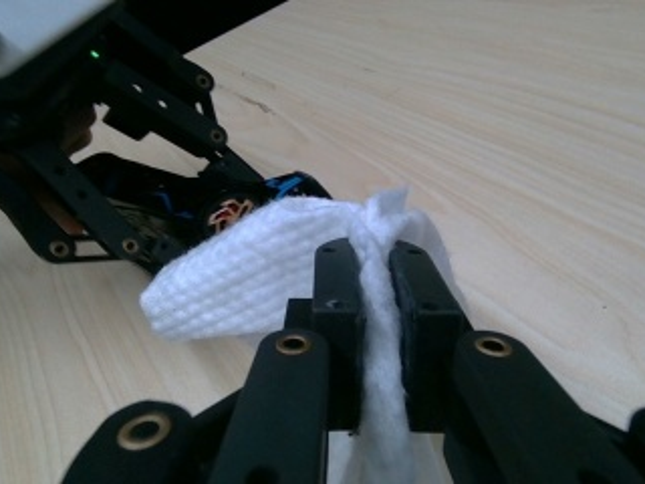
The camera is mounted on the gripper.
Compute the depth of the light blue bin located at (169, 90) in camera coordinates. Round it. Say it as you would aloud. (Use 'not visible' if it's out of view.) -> not visible
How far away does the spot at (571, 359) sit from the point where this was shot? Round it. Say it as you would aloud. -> Fifteen centimetres.
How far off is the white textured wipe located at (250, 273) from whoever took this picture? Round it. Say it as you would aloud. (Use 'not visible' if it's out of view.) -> Twelve centimetres.
